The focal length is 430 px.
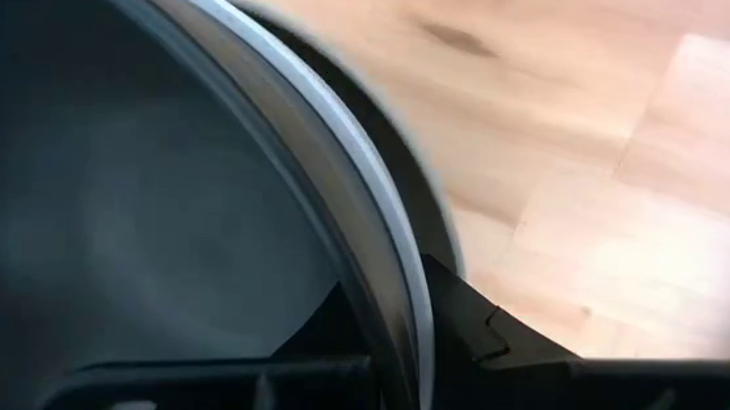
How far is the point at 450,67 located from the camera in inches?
5.64

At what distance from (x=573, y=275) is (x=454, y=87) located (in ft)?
0.257

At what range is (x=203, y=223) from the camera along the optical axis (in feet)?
0.439

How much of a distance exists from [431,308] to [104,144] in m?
0.107

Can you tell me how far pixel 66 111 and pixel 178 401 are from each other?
116mm

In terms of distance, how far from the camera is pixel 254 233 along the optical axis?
0.425ft

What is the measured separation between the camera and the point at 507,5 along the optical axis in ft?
0.447

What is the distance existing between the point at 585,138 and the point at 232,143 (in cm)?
11.2

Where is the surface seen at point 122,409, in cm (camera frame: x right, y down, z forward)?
(-2.0, 1.7, 3.6)

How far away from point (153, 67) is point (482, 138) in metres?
0.103

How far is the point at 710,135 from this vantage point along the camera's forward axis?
133mm

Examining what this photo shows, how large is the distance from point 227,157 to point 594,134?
0.117 m

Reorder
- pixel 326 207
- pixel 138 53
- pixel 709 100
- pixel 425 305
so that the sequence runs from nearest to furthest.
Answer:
pixel 326 207 < pixel 425 305 < pixel 138 53 < pixel 709 100

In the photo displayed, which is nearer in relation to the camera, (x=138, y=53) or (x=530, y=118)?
(x=138, y=53)

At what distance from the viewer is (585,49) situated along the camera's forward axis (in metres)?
0.134

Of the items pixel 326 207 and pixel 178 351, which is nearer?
pixel 326 207

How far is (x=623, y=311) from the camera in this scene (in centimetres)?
15.0

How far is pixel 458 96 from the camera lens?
0.145m

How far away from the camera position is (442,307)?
0.258ft

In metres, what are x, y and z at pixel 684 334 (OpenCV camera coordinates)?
(0.111, 0.045, 0.148)

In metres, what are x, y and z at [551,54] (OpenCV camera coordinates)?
(0.060, -0.049, 0.136)

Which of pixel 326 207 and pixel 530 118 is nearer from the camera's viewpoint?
pixel 326 207

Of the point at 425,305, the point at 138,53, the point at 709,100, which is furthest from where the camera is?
the point at 709,100
